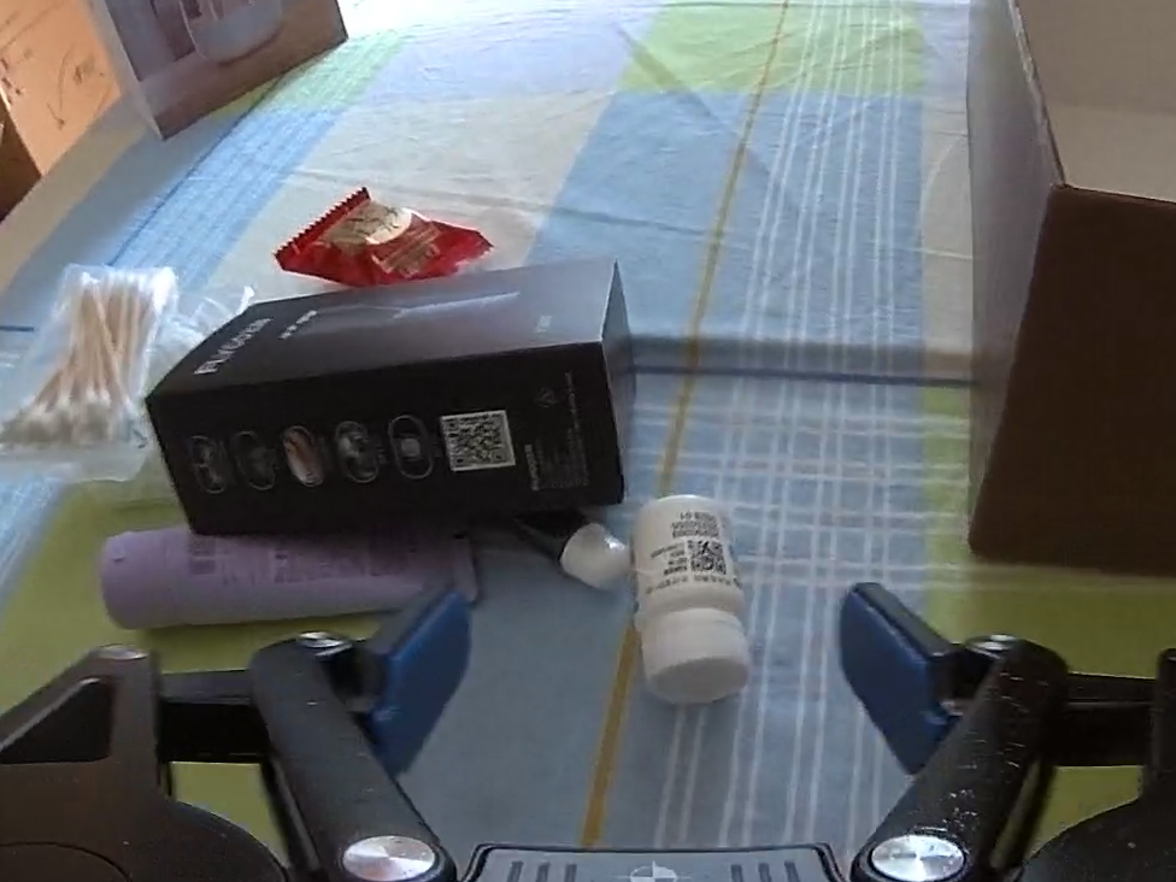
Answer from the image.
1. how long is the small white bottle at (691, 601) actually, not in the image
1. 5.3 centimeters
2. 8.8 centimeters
1
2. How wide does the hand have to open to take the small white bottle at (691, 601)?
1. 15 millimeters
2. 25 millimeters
2
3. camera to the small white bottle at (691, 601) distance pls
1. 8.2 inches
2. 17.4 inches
1
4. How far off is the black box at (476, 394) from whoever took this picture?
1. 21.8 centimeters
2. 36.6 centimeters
1
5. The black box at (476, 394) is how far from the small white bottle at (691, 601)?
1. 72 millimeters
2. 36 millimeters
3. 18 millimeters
1
